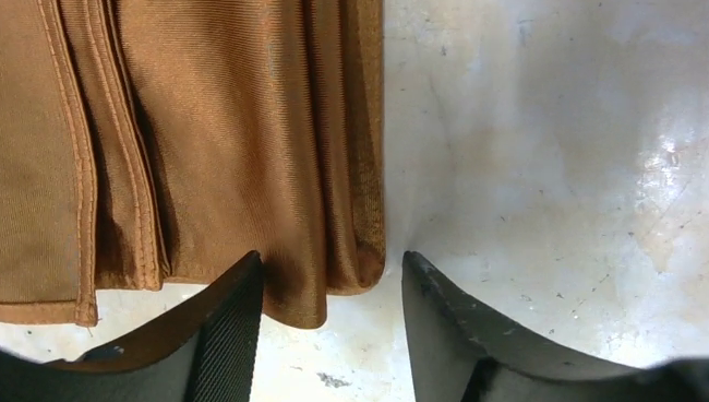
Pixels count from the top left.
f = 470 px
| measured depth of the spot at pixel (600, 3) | 11 cm |
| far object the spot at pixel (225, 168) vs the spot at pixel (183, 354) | the spot at pixel (225, 168) |
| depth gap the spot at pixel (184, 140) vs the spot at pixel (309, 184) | 2 cm |
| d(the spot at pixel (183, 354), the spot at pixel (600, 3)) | 12 cm |
